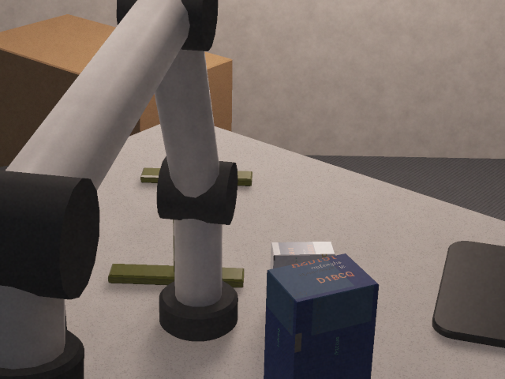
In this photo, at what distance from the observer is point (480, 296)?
3.761 ft

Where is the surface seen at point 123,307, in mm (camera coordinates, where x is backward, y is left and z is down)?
(-1128, 147, 134)

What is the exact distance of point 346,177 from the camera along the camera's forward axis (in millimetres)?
1459

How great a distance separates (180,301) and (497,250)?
1.396 feet

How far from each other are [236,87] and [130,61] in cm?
307.6

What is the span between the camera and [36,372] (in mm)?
537

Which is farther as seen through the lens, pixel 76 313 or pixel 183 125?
pixel 76 313

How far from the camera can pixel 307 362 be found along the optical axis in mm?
891

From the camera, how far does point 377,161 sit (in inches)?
150.82

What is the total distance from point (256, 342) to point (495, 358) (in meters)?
0.255

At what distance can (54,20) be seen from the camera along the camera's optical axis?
133.15 inches

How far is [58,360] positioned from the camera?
550 millimetres

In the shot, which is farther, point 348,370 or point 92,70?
point 348,370

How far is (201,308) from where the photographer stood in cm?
106.5

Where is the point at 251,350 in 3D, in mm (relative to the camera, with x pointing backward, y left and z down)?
(-1056, 1, 172)

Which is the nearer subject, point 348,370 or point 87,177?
point 87,177

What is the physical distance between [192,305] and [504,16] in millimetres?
2853

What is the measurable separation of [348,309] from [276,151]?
675mm

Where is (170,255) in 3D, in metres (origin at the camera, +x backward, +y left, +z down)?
(-1.239, 0.102, 0.082)

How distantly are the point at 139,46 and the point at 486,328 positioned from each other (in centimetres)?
56.6

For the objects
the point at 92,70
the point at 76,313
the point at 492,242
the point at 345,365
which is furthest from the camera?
the point at 492,242

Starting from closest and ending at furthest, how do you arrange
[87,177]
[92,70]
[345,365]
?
[87,177]
[92,70]
[345,365]

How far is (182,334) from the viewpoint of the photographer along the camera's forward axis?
1064 mm
